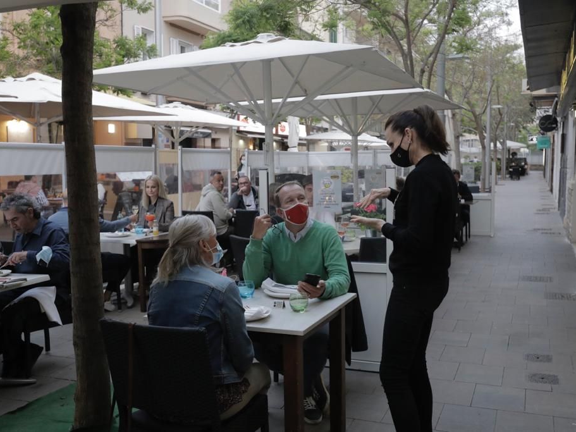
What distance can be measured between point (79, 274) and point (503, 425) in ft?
9.90

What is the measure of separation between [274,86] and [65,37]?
5.07 meters

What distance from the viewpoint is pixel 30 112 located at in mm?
10843

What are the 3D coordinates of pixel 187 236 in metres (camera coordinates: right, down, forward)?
(-0.51, 0.10, 3.24)

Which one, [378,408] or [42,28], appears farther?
[42,28]

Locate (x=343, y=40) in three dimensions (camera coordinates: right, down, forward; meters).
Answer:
(3.58, -11.46, 41.64)

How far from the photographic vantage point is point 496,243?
1449 cm

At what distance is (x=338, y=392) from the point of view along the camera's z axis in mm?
4198

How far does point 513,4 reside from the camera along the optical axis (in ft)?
46.9

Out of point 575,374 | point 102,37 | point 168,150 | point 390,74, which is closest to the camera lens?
point 575,374

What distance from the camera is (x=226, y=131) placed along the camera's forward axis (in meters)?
30.3

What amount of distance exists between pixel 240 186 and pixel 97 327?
304 inches

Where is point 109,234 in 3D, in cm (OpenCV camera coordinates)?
(-238, 25, 852)

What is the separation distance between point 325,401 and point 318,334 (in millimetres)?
676

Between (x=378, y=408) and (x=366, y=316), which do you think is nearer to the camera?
(x=378, y=408)

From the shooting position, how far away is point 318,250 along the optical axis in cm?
442

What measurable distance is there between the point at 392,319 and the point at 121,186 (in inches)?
295

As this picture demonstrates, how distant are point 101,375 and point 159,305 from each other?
45.3 inches

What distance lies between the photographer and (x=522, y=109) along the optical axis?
5034cm

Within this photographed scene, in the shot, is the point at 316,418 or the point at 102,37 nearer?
the point at 316,418

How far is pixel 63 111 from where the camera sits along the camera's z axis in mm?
3817

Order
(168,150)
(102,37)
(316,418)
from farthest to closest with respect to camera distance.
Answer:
(102,37)
(168,150)
(316,418)

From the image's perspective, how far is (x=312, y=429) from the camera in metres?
4.42
